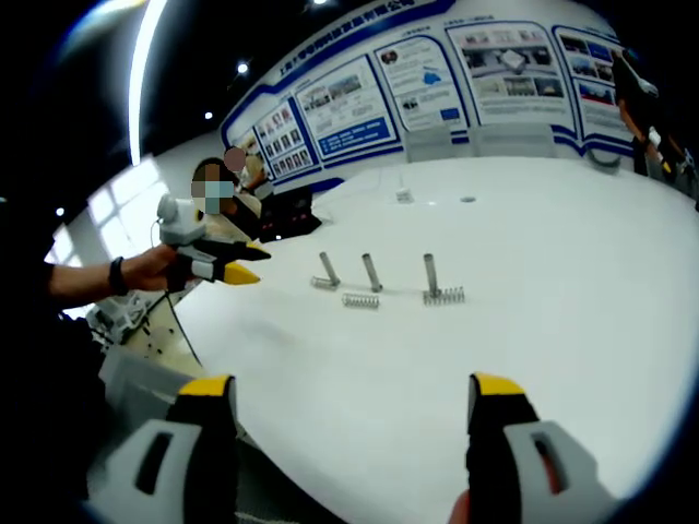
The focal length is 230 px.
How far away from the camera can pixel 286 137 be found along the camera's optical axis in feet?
9.121

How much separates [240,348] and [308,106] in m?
2.948

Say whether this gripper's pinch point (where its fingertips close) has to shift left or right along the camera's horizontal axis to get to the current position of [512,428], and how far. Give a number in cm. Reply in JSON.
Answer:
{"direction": "right", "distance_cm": 5.3}

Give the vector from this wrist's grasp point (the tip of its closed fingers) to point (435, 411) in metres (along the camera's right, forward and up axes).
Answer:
(0.065, 0.034, -0.058)

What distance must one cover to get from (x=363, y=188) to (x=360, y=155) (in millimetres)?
1847

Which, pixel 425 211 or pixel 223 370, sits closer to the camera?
pixel 223 370

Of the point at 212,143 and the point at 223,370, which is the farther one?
the point at 212,143

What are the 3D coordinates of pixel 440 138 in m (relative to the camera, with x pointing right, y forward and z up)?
(0.755, 1.640, 1.142)

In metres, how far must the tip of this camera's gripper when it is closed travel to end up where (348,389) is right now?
0.100

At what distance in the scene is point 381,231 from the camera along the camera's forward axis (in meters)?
0.481

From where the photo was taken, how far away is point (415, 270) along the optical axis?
33.4 cm

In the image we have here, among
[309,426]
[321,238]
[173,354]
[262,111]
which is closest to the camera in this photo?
[309,426]

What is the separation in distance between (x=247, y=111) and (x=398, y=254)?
395.5 centimetres

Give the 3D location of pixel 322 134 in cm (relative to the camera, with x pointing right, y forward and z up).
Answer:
(-37.8, 247.9, 168.4)

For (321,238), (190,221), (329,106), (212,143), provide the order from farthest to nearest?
1. (212,143)
2. (329,106)
3. (321,238)
4. (190,221)

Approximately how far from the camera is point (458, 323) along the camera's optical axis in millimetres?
227

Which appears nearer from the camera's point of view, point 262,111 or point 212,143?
point 262,111

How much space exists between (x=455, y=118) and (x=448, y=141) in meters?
0.298

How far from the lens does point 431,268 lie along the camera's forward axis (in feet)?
0.838

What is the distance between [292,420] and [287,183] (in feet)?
12.161

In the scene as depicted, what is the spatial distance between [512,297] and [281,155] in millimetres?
3591

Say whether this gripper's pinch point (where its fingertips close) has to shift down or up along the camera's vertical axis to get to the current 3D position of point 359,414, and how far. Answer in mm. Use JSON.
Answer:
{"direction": "down", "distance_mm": 70}

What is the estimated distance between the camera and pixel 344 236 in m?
0.530

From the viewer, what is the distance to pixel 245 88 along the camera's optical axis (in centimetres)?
250.2

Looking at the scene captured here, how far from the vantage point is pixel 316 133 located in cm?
251.5

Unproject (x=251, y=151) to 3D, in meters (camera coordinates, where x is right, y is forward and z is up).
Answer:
(-1.763, 3.324, 2.073)

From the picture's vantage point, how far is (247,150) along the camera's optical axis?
11.061 ft
